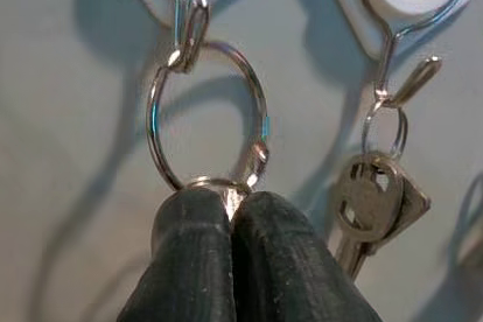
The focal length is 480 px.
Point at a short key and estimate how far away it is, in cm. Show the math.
Position in the image: (379, 201)
Opposite edges: (338, 182), (391, 239)
Size in the image = √((391 − 338)² + (239 − 182)²) = 78 px
Actual size ≈ 2.1 cm
Depth = focal length × actual size / size in the image = 480 × 2.1 / 78 = 12.9 cm
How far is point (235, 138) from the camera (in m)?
0.129
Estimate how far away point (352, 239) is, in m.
0.135
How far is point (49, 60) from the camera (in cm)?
11.5
